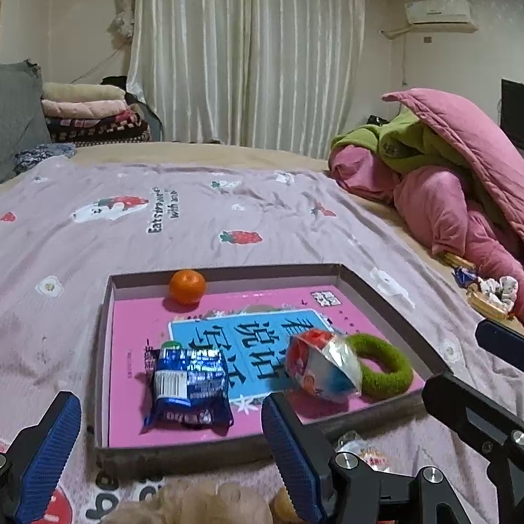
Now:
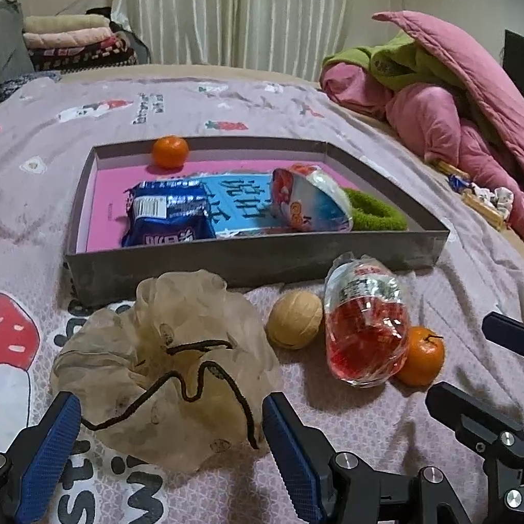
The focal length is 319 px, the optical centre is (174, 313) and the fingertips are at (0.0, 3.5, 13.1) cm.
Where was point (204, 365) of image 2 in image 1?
out of view
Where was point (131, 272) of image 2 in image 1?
[154, 453]
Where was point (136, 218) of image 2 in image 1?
[158, 397]
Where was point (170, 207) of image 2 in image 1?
[190, 385]
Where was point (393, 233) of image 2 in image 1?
[396, 399]
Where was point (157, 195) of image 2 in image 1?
[177, 370]
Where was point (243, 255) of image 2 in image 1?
[257, 443]
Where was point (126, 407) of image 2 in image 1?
out of view
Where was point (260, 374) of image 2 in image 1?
out of view
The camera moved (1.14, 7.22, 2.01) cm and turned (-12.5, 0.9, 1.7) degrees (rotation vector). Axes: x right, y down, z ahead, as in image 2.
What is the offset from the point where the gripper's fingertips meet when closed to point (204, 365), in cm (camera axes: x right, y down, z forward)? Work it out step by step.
Same point in image 1: out of view, so can't triangulate
Depth ≈ 10.9 cm
Right of the camera = (x - centre x) * depth / focal length = (204 - 174) * 10.9 / 319 = 1.0 cm
Down from the camera = (y - centre y) * depth / focal length = (365 - 313) * 10.9 / 319 = 1.8 cm
Offset = (right, down, depth) - fingertips = (1.0, 1.8, 10.9) - (0.0, 3.5, 13.1) = (1.0, -1.7, -2.2) cm
Would the fingertips close on that exact spot? no
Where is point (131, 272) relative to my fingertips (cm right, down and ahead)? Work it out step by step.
Same point in image 1: (154, 453)
Lens distortion: too large to triangulate
Depth ≈ 17.4 cm
Right of the camera = (x - centre x) * depth / focal length = (131 - 174) * 17.4 / 319 = -2.3 cm
Down from the camera = (y - centre y) * depth / focal length = (272 - 313) * 17.4 / 319 = -2.2 cm
Offset = (right, down, depth) - fingertips = (-2.3, -2.2, 17.4) - (0.0, 3.5, 13.1) = (-2.3, -5.7, 4.3) cm
Would the fingertips close on that exact spot? no
